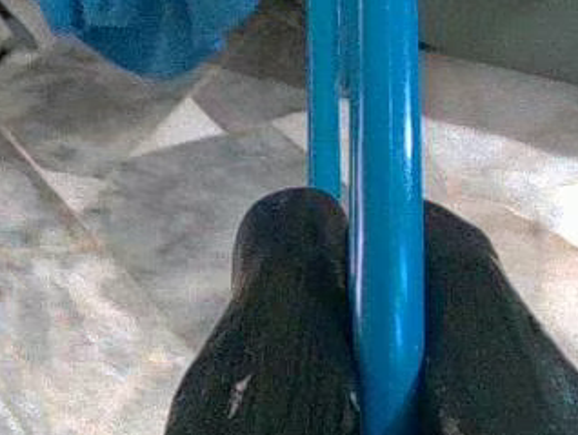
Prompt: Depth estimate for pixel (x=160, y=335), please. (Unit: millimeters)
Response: 897 mm.

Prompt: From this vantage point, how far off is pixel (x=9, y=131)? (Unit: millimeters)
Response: 1109 mm.

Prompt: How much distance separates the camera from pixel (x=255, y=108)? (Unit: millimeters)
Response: 1068 mm.

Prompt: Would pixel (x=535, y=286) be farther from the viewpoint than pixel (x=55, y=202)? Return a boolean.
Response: False

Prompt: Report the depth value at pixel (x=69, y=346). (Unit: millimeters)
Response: 906 mm.

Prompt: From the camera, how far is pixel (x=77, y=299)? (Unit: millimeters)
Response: 941 mm.

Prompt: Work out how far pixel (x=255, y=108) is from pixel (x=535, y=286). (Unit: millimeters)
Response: 459 mm.

